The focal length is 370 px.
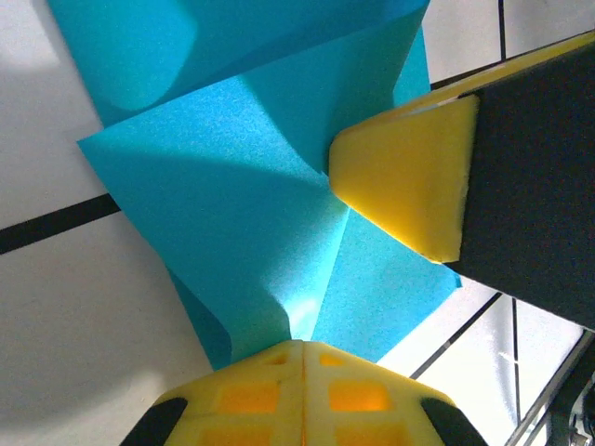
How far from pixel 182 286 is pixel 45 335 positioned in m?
0.026

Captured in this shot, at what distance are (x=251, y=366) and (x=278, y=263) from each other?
0.026m

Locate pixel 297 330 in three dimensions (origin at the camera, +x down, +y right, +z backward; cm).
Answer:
(2.8, 0.1, -10.0)

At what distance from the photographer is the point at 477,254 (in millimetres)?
73

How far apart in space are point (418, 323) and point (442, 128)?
88 mm

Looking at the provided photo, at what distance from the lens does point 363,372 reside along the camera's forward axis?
0.074 meters

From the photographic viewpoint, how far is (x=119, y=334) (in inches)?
2.93

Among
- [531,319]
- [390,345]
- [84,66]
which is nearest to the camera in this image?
[84,66]

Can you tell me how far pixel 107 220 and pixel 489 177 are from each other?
7.2 centimetres

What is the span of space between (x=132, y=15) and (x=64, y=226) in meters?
0.041

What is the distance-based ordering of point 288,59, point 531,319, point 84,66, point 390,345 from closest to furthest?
point 84,66 → point 288,59 → point 390,345 → point 531,319

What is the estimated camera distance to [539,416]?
0.233 metres

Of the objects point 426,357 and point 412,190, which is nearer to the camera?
point 412,190

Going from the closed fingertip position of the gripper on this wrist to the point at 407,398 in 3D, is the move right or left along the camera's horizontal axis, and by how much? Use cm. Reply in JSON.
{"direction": "right", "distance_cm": 1.8}

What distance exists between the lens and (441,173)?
0.232 feet

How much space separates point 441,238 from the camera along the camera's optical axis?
0.075 metres

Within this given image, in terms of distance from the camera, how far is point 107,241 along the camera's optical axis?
7.1cm

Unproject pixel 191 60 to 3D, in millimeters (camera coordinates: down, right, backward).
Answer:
(-33, -21, -74)

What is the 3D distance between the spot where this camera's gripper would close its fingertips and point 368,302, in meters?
0.033

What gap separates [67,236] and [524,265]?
86 millimetres

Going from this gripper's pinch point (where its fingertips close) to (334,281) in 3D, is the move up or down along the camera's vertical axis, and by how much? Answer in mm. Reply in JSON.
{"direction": "up", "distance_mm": 18}

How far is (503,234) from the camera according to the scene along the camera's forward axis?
0.070 m

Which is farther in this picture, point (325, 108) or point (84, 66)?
point (325, 108)

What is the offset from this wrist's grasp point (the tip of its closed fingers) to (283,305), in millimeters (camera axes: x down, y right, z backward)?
(-14, -5, -1)

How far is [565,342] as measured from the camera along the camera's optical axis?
24.1cm

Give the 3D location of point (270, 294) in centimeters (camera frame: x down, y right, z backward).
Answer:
(1.7, -0.6, -9.2)
